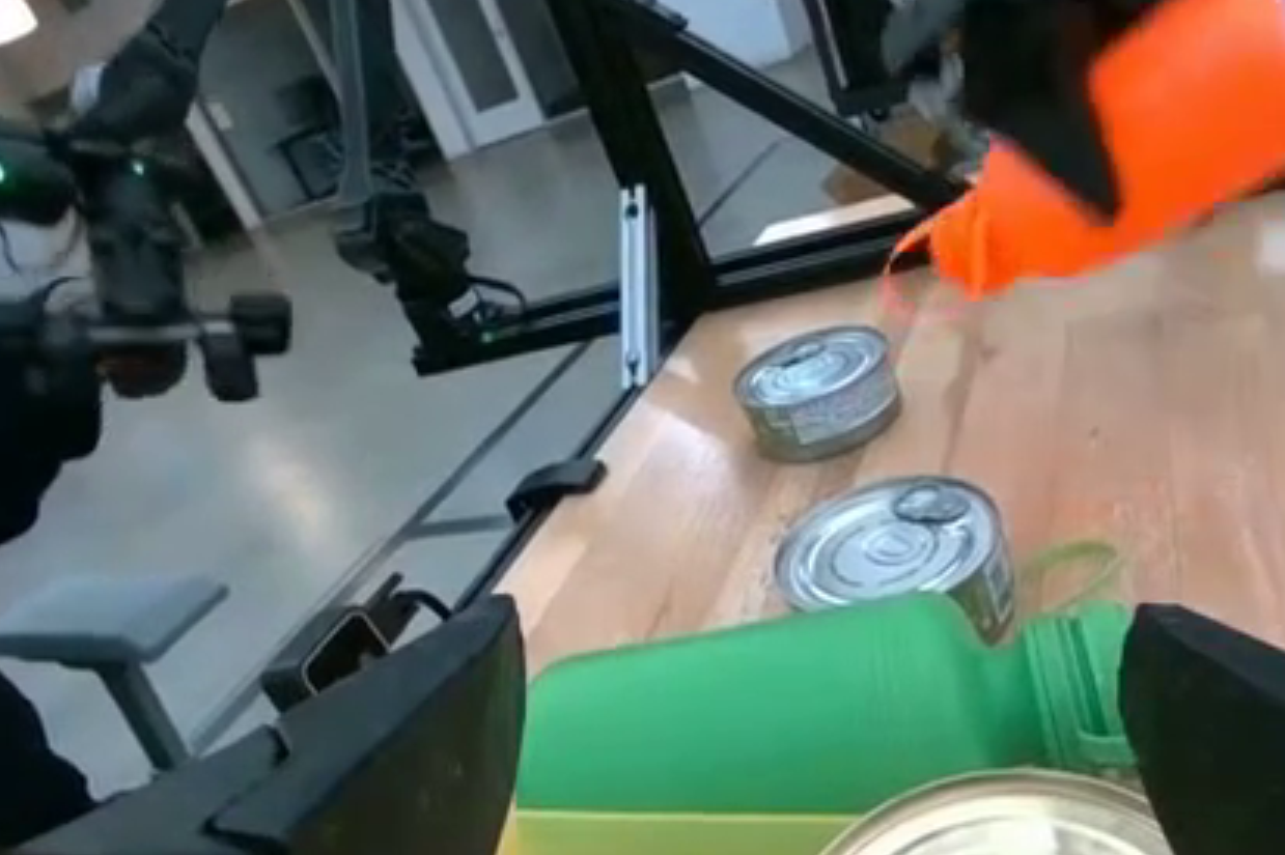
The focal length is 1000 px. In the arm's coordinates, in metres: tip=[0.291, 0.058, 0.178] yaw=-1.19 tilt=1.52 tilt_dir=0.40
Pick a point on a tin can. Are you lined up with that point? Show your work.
Tin can: pixel (816, 387)
Spot straight below the gripper: below the image
Gap right in the image: about 0.000 m
Gap up in the image: about 0.383 m
Image right, in the arm's axes = (cos(yaw), sin(yaw)) = (cos(-1.19), sin(-1.19)) = (0.372, -0.928)
Image up, in the arm's axes = (-sin(yaw), cos(yaw)) = (0.928, 0.372)
Move = gap right * image right + gap up * image up = 0.000 * (0.372, -0.928) + 0.383 * (0.928, 0.372) = (0.355, 0.142) m
New position = tip + move = (0.291, 0.058) + (0.355, 0.142) = (0.646, 0.200) m
Distance to move = sqrt(0.355^2 + 0.142^2) = 0.382 m
Lined up (within 0.02 m)? 0.382 >= 0.02, so no
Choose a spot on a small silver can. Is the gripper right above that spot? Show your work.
Small silver can: pixel (906, 539)
Spot straight below the gripper: below the image
Gap right in the image: about 0.018 m
Gap up in the image: about 0.235 m
Image right, in the arm's axes = (cos(yaw), sin(yaw)) = (cos(-1.19), sin(-1.19)) = (0.372, -0.928)
Image up, in the arm's axes = (-sin(yaw), cos(yaw)) = (0.928, 0.372)
Move = gap right * image right + gap up * image up = 0.018 * (0.372, -0.928) + 0.235 * (0.928, 0.372) = (0.225, 0.071) m
New position = tip + move = (0.291, 0.058) + (0.225, 0.071) = (0.516, 0.129) m
Distance to move = sqrt(0.225^2 + 0.071^2) = 0.236 m
Lined up (within 0.02 m)? 0.236 >= 0.02, so no
